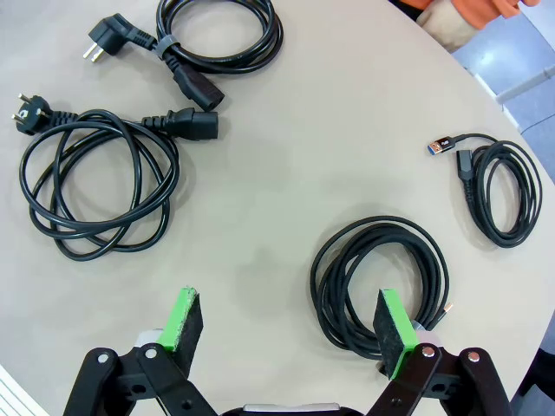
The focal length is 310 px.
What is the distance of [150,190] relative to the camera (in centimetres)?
24.2

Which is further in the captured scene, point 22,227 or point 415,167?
point 415,167

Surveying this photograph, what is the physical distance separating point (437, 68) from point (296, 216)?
9.97 inches

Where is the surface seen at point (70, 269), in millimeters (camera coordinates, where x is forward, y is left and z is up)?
(221, 175, -46)

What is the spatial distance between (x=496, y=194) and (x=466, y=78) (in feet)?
0.495

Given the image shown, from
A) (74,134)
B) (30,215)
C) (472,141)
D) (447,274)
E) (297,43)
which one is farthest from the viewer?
(472,141)

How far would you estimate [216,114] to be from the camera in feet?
0.767

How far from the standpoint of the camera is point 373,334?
0.816 ft

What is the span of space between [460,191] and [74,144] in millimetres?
380

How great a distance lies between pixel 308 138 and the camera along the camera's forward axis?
0.270m

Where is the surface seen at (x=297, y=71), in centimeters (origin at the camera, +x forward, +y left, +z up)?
(27.7, -1.9, 13.7)

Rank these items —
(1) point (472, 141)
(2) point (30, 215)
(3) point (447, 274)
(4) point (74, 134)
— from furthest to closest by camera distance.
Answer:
1. (1) point (472, 141)
2. (3) point (447, 274)
3. (4) point (74, 134)
4. (2) point (30, 215)

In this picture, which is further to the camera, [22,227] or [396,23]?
[396,23]

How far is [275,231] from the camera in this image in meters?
0.256

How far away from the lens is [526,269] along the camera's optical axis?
1.003ft

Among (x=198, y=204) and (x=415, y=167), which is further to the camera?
(x=415, y=167)

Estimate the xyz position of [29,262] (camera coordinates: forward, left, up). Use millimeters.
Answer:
(213, 221, -41)

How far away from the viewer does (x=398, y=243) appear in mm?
259

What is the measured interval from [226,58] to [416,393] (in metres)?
0.270

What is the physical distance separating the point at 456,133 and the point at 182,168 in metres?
0.289

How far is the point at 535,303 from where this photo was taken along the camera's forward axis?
305 mm

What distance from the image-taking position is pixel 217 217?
249 mm
